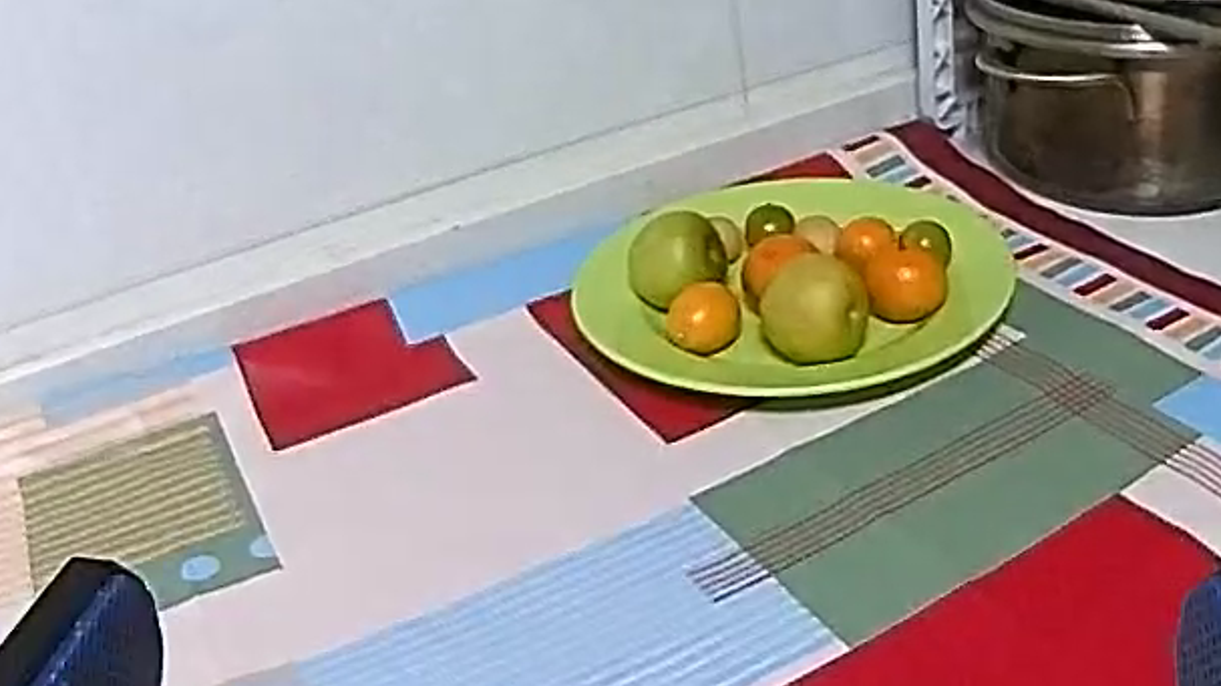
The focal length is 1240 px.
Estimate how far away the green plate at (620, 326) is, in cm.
61.3
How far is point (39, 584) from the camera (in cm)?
46.8
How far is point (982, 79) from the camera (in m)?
0.789
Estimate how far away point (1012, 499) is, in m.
0.464
